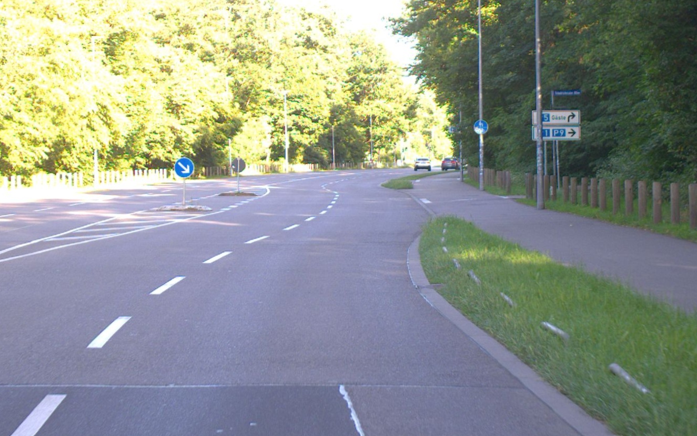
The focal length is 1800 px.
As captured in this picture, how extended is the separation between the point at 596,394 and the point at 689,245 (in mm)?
17748

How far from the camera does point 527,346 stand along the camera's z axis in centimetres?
1456

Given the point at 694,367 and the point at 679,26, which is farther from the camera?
the point at 679,26

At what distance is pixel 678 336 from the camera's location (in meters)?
13.3

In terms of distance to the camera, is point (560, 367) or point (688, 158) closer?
point (560, 367)

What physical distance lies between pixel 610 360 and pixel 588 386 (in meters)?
0.76

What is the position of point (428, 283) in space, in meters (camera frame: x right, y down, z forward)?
(0.99, 0.80, 22.32)

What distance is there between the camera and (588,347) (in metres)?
13.2

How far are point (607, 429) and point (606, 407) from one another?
36 centimetres

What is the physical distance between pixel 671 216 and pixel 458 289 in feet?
49.4

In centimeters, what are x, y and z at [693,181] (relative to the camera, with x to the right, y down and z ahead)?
(723, -75, 3804)

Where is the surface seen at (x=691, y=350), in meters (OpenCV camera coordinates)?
(2.22, 0.85, 11.79)

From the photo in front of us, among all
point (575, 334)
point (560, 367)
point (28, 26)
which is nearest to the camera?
point (560, 367)

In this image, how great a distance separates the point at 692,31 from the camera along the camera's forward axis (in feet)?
117

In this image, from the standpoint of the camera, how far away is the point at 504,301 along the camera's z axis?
16790 mm

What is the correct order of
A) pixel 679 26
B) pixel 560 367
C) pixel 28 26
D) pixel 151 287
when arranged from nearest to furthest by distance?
pixel 560 367 → pixel 151 287 → pixel 679 26 → pixel 28 26

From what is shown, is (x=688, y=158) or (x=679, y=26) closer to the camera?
(x=679, y=26)

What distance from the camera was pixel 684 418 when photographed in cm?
965

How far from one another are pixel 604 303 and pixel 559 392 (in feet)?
14.3

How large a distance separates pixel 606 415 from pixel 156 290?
1066 cm

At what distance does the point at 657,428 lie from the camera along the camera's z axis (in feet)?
32.0

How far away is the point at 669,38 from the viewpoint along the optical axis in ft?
119

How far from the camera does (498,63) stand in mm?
77097
